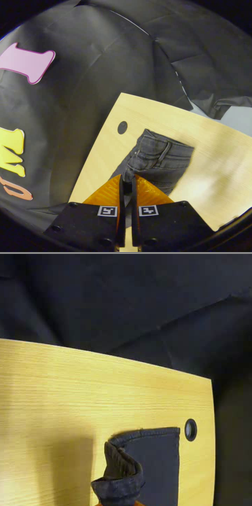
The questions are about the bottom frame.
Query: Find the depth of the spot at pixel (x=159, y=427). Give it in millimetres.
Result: 409 mm
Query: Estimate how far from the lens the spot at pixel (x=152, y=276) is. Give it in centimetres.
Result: 57.7 cm
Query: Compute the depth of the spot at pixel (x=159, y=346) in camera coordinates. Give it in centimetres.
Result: 74.8 cm
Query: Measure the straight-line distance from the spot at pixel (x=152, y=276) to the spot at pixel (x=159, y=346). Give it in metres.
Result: 0.279 m
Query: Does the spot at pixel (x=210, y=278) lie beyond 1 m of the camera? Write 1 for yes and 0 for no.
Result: 0
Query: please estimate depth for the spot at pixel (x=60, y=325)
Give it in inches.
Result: 30.4 in
